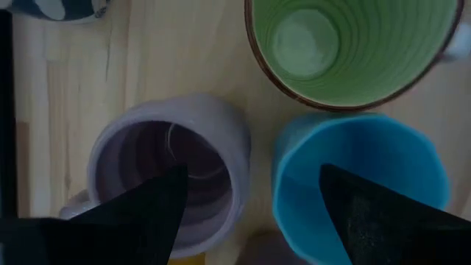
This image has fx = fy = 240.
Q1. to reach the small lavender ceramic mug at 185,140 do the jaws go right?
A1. Nope

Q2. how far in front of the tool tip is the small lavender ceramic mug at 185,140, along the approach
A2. 108 millimeters

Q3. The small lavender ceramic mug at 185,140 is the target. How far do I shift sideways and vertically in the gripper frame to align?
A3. Left 58 millimeters, down 25 millimeters

